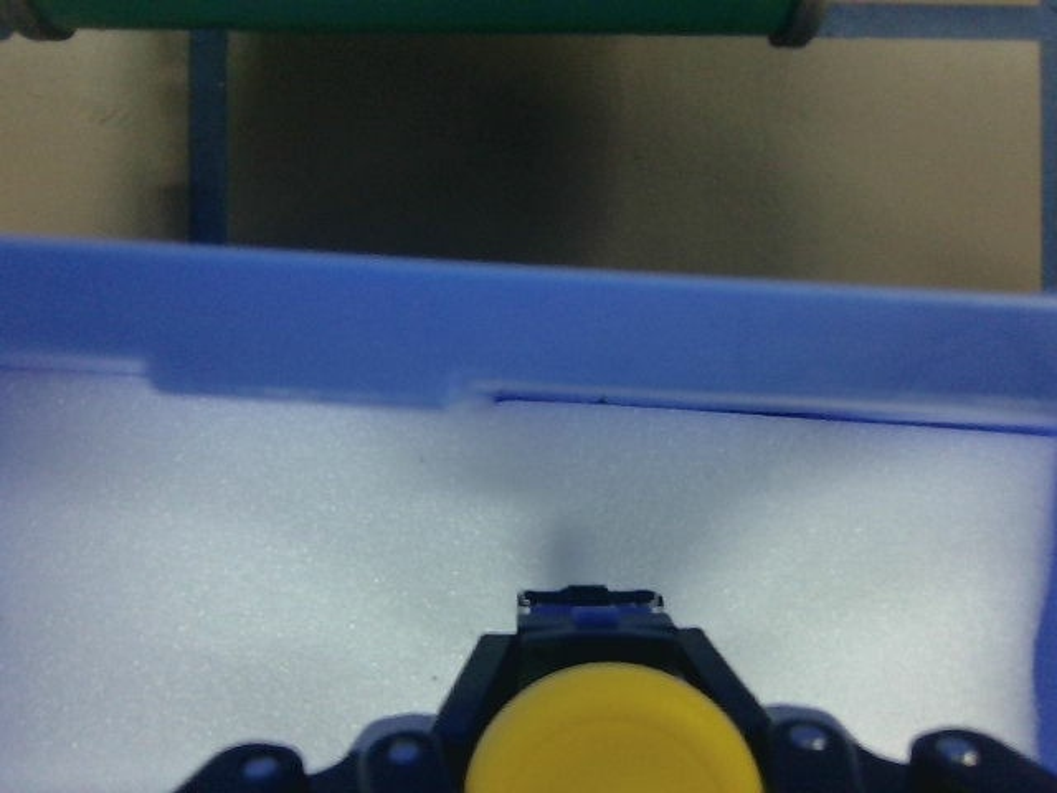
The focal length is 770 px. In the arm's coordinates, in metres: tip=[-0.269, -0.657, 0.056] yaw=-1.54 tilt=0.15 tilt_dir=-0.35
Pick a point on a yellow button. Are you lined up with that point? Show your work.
Yellow button: pixel (597, 727)
Spot straight below the gripper: (589, 674)
Offset right in the image: about -0.006 m
Offset up in the image: about 0.010 m, after correcting for the viewing angle (in raw pixels, the point is below the landing spot)
Image right, in the arm's axes = (cos(yaw), sin(yaw)) = (cos(-1.54), sin(-1.54)) = (0.031, -1.000)
Image up, in the arm's axes = (-sin(yaw), cos(yaw)) = (1.000, 0.031)
Move = offset right * image right + offset up * image up = -0.006 * (0.031, -1.000) + 0.010 * (1.000, 0.031) = (0.010, 0.006) m
Target = tip + move = (-0.269, -0.657) + (0.010, 0.006) = (-0.259, -0.651) m
Distance to move = sqrt(0.010^2 + 0.006^2) = 0.012 m
Lined up (within 0.02 m)? 0.012 < 0.02, so yes
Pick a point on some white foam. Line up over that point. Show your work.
White foam: pixel (228, 570)
Spot straight below the gripper: (589, 674)
Offset right in the image: about -0.085 m
Offset up in the image: about 0.018 m
Image right, in the arm's axes = (cos(yaw), sin(yaw)) = (cos(-1.54), sin(-1.54)) = (0.031, -1.000)
Image up, in the arm's axes = (-sin(yaw), cos(yaw)) = (1.000, 0.031)
Move = offset right * image right + offset up * image up = -0.085 * (0.031, -1.000) + 0.018 * (1.000, 0.031) = (0.015, 0.086) m
Target = tip + move = (-0.269, -0.657) + (0.015, 0.086) = (-0.254, -0.571) m
Distance to move = sqrt(0.015^2 + 0.086^2) = 0.087 m
Lined up to begin with (within 0.02 m)? 0.087 >= 0.02, so no
